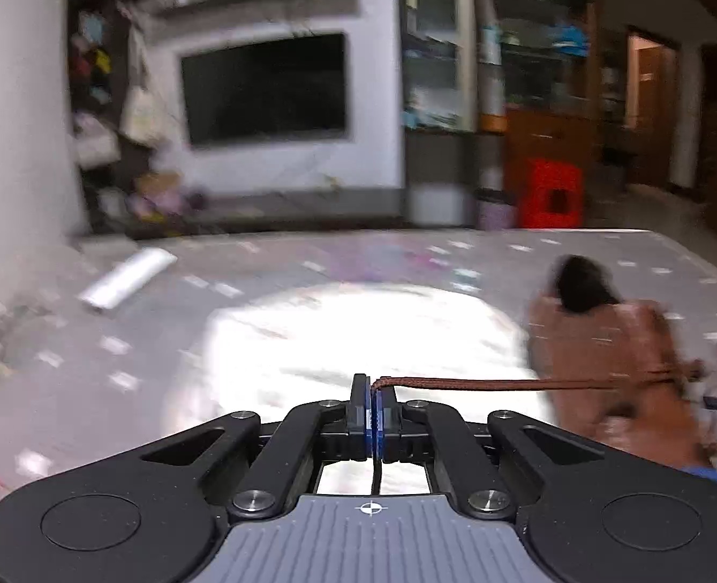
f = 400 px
Compute the norm of the vector from the spot at (66, 120) to the spot at (505, 179). (Unit: metres) A rough figure will do. Format: JSON
=> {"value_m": 2.7}
Which sits further from the lens, the spot at (505, 179) or the spot at (621, 306)? Format: JSON
=> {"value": "spot at (505, 179)"}
between the spot at (522, 457) and the spot at (167, 219) which is further from camera
Format: JSON
=> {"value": "spot at (167, 219)"}
Of the spot at (632, 137) and the spot at (66, 120), which sits deeper in the scene? Format: JSON
=> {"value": "spot at (632, 137)"}
Depth of the spot at (56, 163) from the viewer (metres)? A rough figure will do. Format: JSON
=> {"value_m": 1.8}
Next, the distance between the spot at (632, 137) and the spot at (621, 306). (Unit: metres) A rough figure will do. Format: JSON
=> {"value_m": 4.7}
